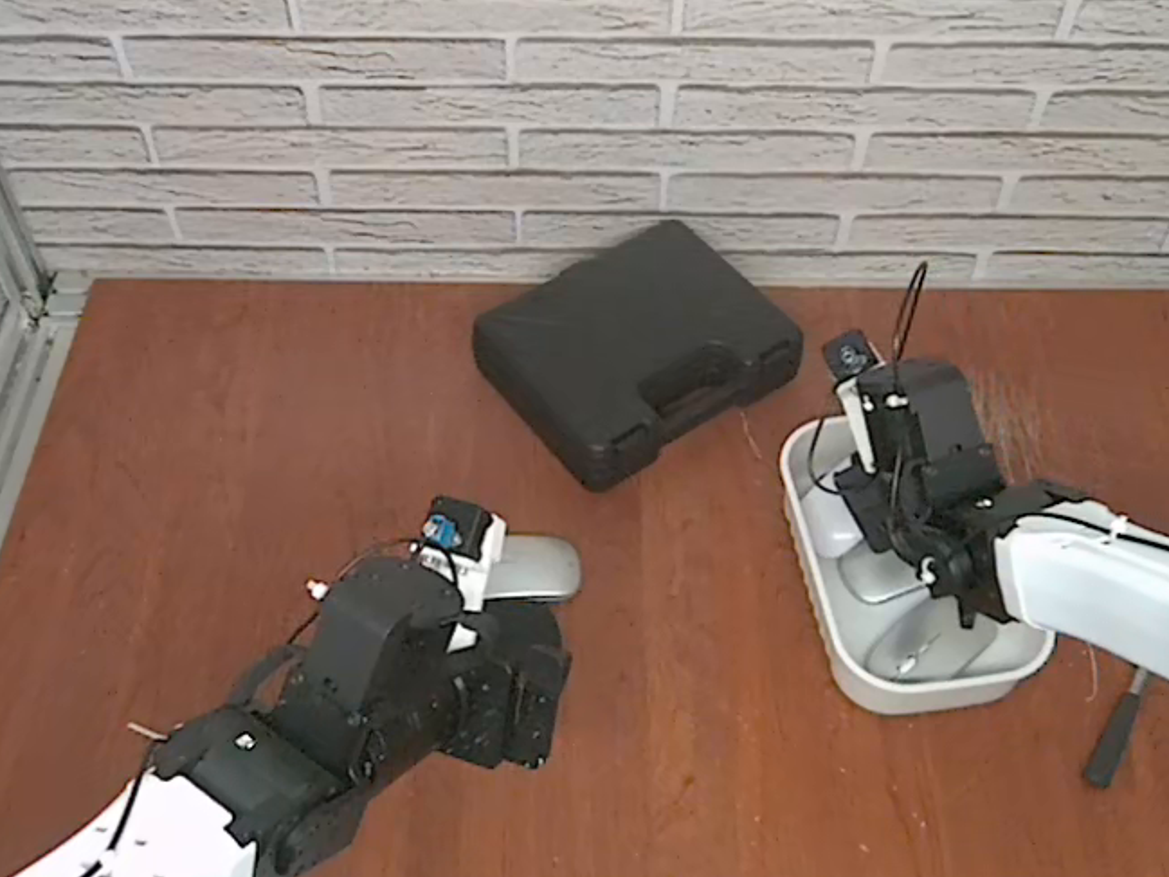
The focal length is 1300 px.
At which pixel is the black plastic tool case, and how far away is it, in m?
(611, 357), 1.112 m
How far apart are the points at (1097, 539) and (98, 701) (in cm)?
70.5
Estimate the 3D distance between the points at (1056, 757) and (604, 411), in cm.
43.1
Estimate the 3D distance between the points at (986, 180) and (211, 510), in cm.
73.7
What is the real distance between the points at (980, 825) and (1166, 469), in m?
0.38
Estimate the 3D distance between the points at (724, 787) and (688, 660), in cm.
10.4
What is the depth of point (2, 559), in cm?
104.4
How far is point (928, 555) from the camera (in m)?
0.74
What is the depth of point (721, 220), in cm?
121.9
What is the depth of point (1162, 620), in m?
0.59
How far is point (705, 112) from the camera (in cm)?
112.6
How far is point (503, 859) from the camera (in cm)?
89.1
